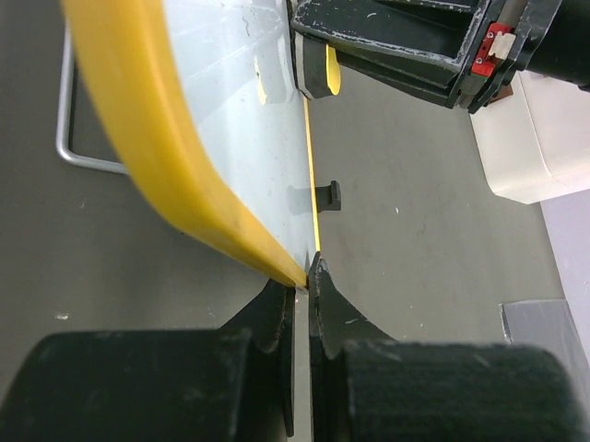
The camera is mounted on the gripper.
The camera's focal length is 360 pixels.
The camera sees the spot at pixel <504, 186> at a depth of 0.522 meters.
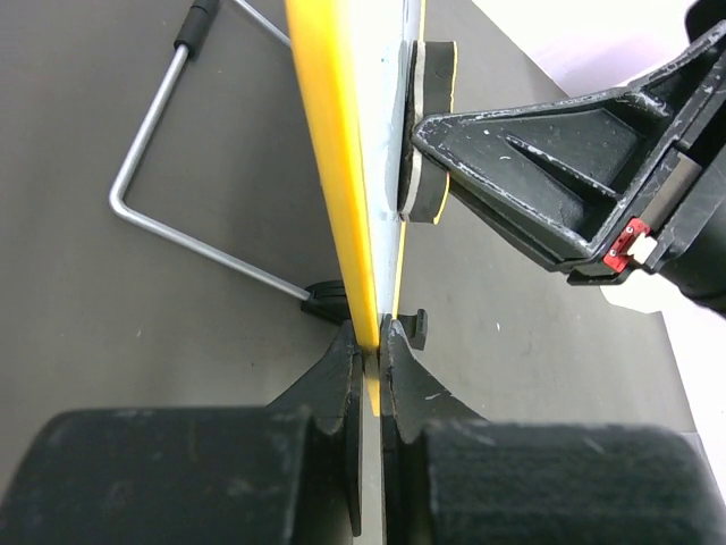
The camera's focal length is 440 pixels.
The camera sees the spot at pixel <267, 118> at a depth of 0.245 meters.
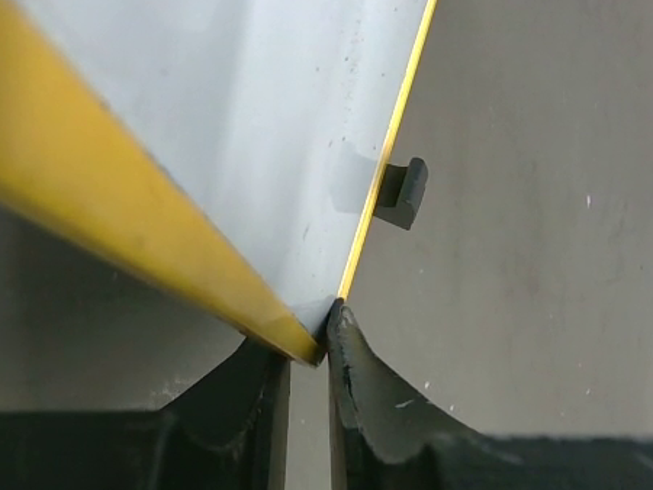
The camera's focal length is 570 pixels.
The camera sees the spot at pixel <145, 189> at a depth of 0.063 meters.
